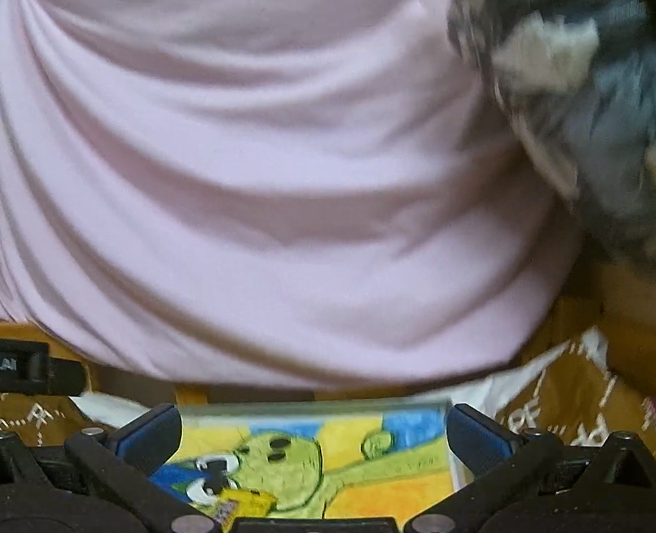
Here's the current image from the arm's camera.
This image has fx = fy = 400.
So is the crumpled patterned plastic bag located at (639, 110) further from the camera than 5 in, would you say? Answer in JSON.
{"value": true}
So is point (109, 155) further from the camera than 39 in, would you say? Answer in JSON.
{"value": false}
So is point (531, 412) further from the camera than 9 in, would you say? Answer in JSON.
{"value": true}
